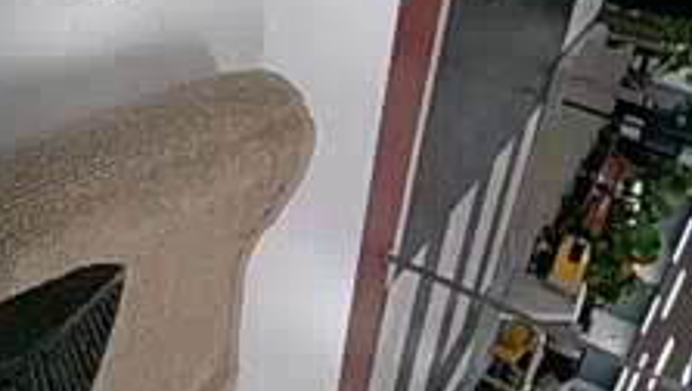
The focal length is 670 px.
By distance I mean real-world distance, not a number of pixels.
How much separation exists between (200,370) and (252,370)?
116mm

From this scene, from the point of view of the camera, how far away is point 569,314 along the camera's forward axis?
23.753ft

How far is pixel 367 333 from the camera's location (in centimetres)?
385.5

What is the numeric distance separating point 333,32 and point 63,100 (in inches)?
7.70

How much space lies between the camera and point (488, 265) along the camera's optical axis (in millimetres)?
6652

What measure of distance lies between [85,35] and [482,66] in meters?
3.952

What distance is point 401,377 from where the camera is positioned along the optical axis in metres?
4.982

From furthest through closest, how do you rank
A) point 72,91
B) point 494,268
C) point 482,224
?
point 494,268 > point 482,224 > point 72,91

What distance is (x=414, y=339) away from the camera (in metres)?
4.960

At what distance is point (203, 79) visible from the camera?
0.327 meters

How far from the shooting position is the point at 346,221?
1.812 ft

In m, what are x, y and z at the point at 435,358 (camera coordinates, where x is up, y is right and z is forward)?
(-1.398, 0.785, 5.957)

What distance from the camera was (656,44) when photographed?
7.951m

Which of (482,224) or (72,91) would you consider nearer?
(72,91)

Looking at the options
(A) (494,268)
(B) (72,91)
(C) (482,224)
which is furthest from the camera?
(A) (494,268)

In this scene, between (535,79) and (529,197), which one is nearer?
(535,79)

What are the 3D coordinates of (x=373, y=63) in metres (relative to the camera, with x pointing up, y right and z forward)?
(0.097, 0.021, 0.486)

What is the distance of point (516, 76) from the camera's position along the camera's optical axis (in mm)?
4991

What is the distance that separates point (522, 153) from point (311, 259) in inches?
235.29

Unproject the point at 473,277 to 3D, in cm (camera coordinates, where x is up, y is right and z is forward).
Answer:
(-74.0, 116.4, 619.1)

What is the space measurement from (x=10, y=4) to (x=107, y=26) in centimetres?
4.4

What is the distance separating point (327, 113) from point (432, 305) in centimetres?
481.8

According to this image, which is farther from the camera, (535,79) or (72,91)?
(535,79)
